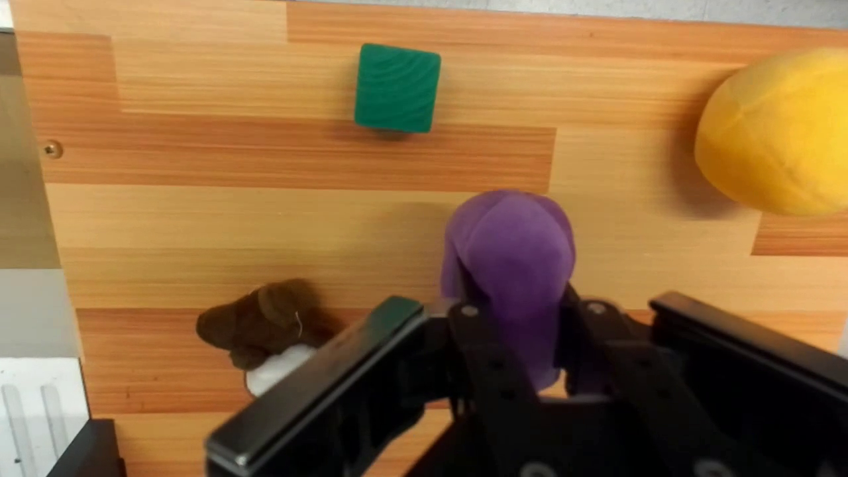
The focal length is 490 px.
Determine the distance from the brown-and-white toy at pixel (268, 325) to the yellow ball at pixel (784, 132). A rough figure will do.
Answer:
Roughly 22 cm.
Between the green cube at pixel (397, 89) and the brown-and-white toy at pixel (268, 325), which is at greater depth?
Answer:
The brown-and-white toy.
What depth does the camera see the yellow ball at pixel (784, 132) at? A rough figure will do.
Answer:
Roughly 18 cm.
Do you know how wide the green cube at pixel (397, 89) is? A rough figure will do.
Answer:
Roughly 3 cm.
